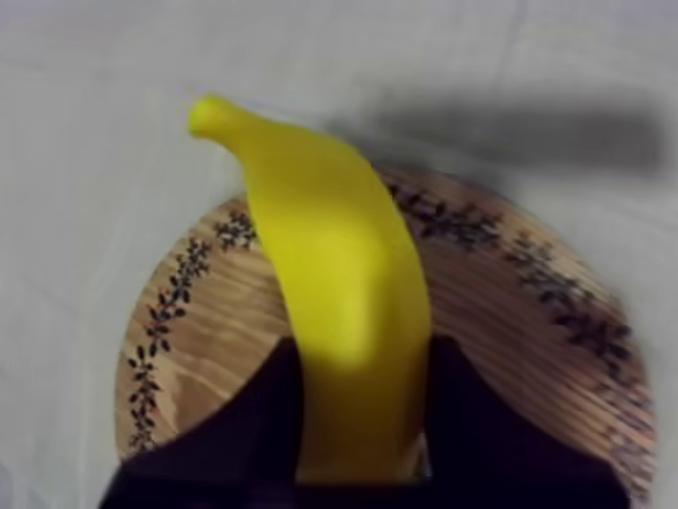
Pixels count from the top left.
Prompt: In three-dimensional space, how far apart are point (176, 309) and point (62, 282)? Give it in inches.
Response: 4.5

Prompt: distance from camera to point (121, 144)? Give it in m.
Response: 0.319

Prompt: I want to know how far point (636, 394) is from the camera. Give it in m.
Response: 0.205

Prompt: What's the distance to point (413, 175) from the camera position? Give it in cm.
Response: 24.3

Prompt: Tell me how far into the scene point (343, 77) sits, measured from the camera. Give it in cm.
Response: 26.7

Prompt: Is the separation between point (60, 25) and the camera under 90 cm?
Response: Yes.

